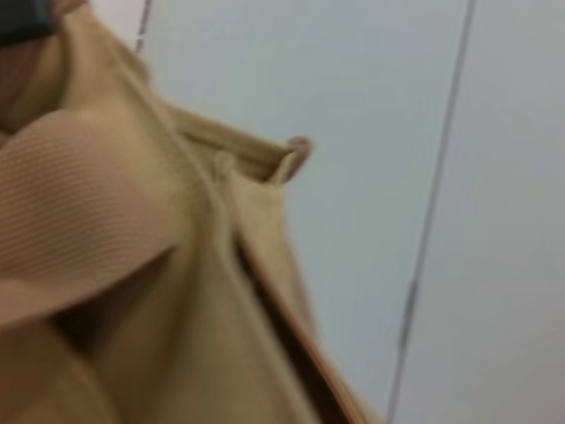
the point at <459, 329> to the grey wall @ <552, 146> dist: 13.8 centimeters.
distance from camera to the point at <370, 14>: 59.2 centimeters.
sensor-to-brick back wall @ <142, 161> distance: Not in this picture.
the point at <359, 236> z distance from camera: 58.2 centimeters.
